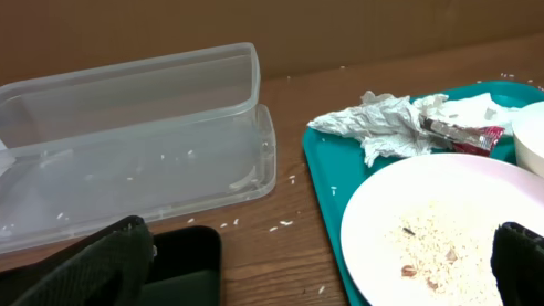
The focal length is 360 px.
Depth-wise, along the approach, the teal tray at column 340, row 170 lies in front of the fingers by 240 mm.
Straight-line range from the fingertips to the red wrapper at column 470, row 140: 286 mm.
Along the gripper's pointing direction, the white plate at column 440, row 176 lies ahead of the fingertips by 199 mm.
